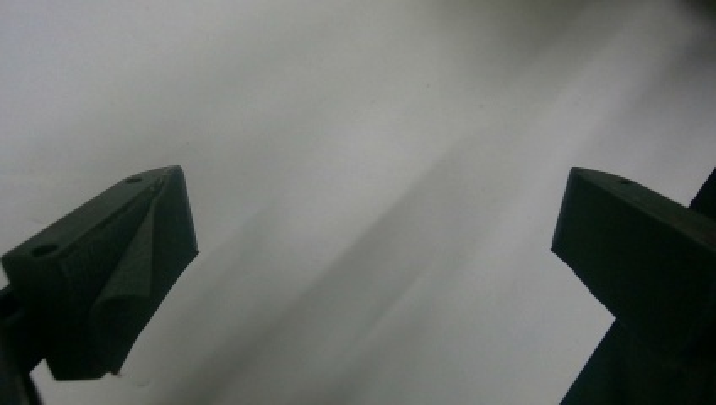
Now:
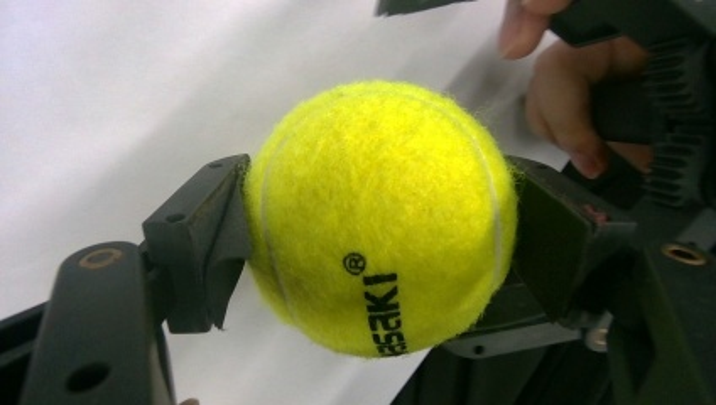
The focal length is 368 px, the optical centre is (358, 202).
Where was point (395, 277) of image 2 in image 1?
out of view
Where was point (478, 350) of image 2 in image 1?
moved
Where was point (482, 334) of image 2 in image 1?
moved
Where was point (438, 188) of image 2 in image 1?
out of view
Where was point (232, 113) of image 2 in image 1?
[354, 49]
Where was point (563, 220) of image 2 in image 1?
on the gripper
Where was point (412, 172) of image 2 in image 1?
out of view
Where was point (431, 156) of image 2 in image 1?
out of view
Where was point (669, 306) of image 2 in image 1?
on the gripper
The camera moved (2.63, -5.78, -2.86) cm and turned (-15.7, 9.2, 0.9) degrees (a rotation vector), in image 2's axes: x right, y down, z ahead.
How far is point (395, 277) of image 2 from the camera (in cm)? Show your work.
In image 1: out of view, so can't triangulate
Estimated depth ≈ 6.5 cm
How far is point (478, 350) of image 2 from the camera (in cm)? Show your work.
In image 1: it moved, so can't triangulate
Estimated depth ≈ 10.3 cm
